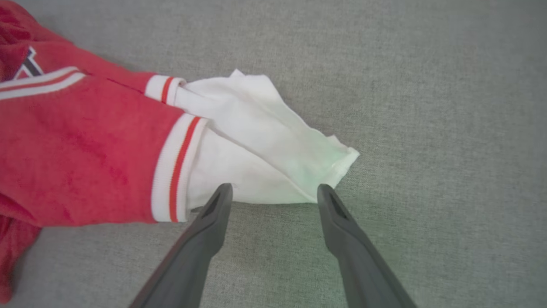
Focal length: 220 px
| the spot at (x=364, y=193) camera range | 0.137 meters |
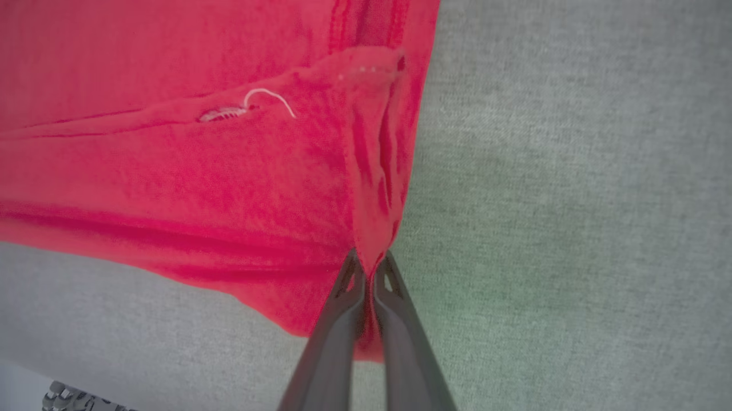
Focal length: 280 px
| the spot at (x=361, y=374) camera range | 0.130 meters |
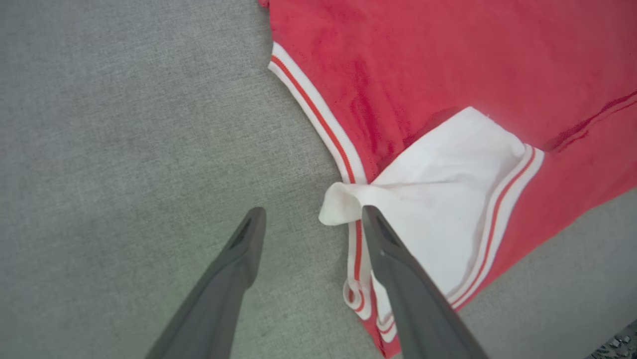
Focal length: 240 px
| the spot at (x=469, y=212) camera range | 0.165 meters |
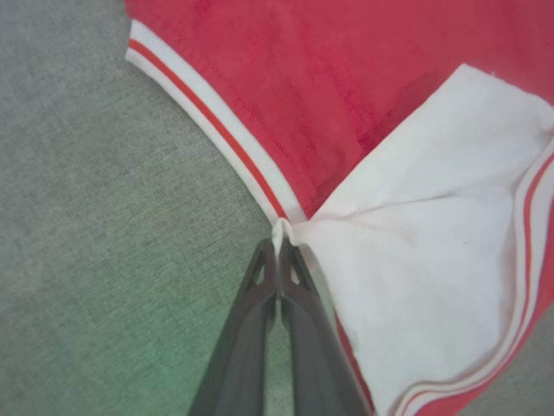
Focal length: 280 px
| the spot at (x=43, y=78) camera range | 0.119 meters |
